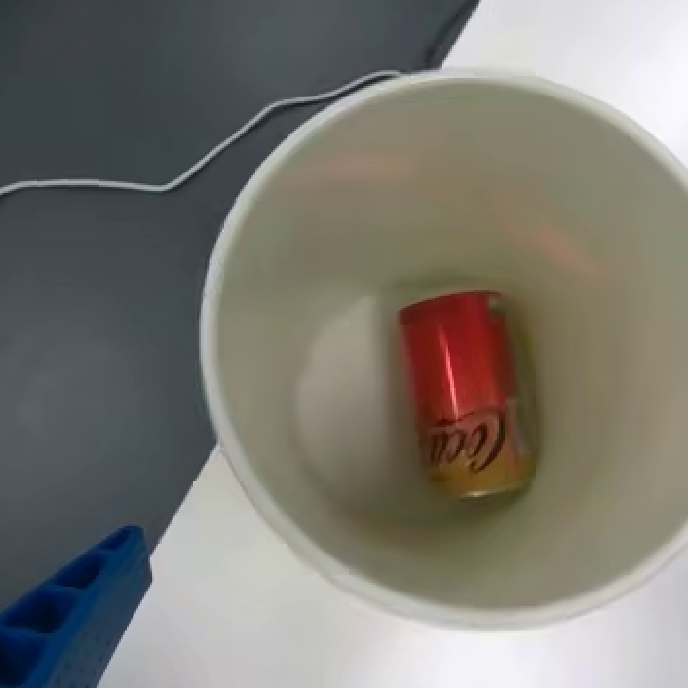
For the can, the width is 0.059 metres.
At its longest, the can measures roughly 0.115 metres.
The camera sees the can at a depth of 0.429 metres.
